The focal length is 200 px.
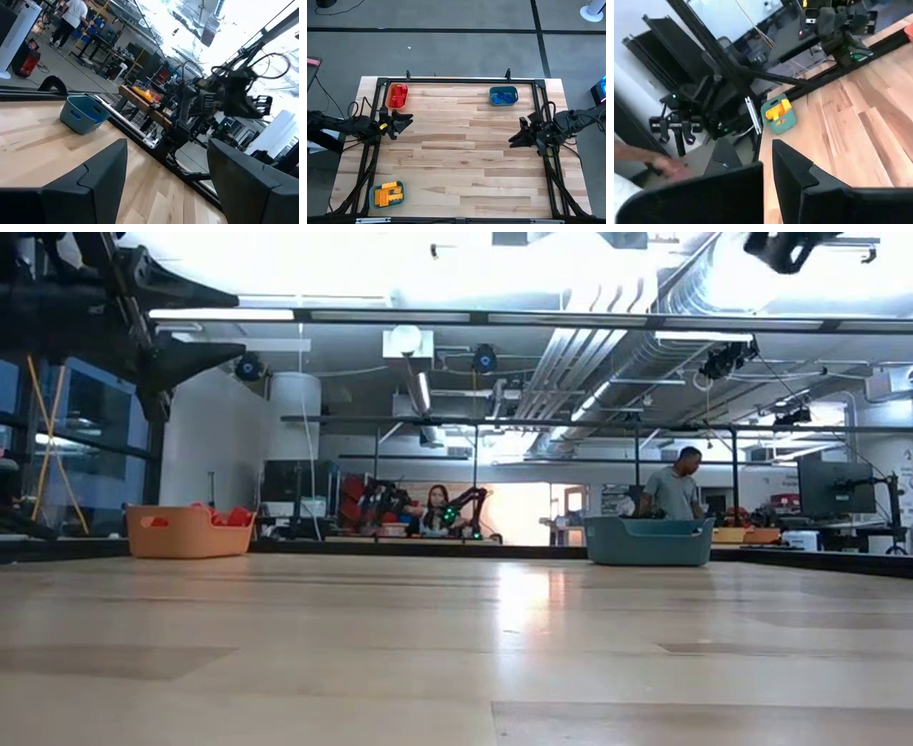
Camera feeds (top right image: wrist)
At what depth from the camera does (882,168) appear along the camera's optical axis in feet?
1.28

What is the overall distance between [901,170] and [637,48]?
3.02 m

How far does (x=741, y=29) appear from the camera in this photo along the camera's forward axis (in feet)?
10.63

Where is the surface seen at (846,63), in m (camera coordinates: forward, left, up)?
(0.696, -0.278, 0.165)

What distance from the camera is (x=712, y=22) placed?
321.0 centimetres

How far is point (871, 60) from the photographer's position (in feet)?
2.22

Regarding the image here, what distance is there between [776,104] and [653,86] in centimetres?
267.8

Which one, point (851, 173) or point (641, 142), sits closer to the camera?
point (851, 173)

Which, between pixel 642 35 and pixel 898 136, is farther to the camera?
pixel 642 35

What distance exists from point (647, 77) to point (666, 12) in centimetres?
108.4

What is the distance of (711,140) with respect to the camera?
3.18 meters

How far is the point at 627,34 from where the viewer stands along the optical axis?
2.67m

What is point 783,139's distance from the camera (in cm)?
64.1

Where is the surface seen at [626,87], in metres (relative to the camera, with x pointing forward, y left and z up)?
(2.726, 1.901, 0.341)

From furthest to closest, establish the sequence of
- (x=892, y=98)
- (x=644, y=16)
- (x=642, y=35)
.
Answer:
(x=642, y=35)
(x=644, y=16)
(x=892, y=98)

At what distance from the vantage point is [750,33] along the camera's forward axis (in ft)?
10.68

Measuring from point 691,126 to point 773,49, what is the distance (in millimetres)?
767

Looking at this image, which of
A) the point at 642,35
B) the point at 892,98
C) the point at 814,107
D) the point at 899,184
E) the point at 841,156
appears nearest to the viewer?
the point at 899,184

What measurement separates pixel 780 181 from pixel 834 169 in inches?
15.60

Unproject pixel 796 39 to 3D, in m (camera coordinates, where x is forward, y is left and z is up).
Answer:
(1.164, -0.188, 0.417)

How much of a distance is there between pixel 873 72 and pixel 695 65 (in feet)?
8.01

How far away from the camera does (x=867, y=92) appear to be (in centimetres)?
57.5

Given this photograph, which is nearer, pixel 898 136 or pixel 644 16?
pixel 898 136
